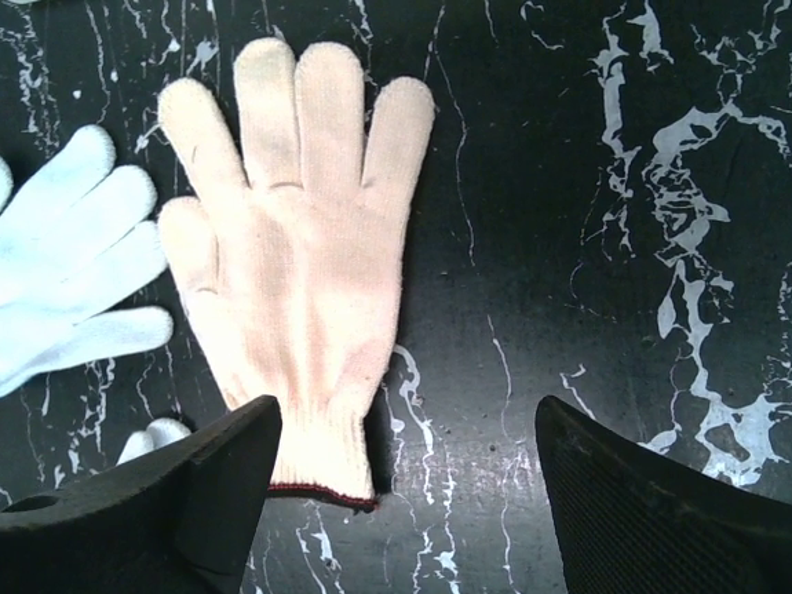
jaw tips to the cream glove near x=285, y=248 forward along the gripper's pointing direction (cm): 11.2
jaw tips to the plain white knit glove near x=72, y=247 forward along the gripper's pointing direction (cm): 14.4
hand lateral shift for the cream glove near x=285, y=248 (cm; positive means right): -5.9
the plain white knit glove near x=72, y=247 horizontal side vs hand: left
